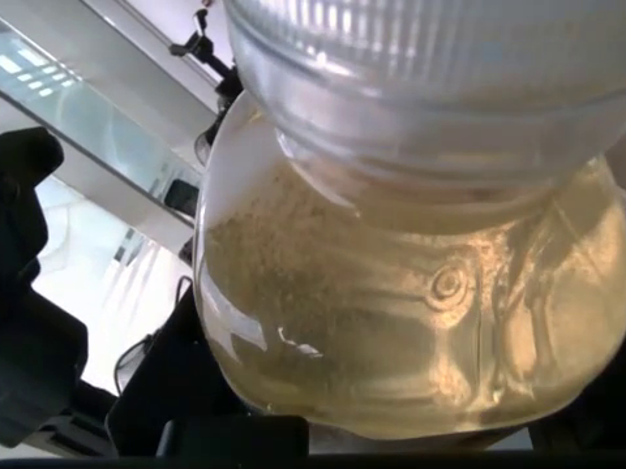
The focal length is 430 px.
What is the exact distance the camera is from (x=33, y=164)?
256mm

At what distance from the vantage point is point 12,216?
0.237 meters

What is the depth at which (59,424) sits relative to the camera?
12.02 inches

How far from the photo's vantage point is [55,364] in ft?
0.932

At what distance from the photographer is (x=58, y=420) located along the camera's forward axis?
0.303 meters

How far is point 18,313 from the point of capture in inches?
10.53

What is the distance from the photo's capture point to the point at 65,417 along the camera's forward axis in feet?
1.000

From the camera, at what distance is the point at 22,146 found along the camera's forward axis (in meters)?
0.249
